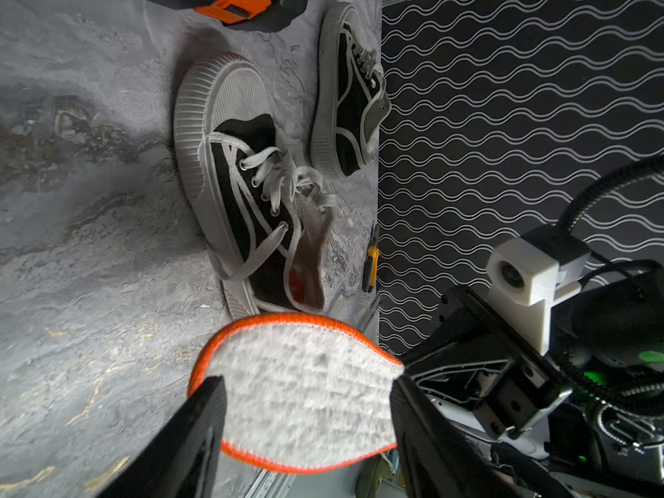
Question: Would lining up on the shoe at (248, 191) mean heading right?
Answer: No.

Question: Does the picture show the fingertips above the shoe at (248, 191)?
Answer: No.

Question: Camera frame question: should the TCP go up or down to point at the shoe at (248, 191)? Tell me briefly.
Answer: Up, as the camera sees it.

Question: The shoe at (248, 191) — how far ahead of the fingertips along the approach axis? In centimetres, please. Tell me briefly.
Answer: 15.0 centimeters.

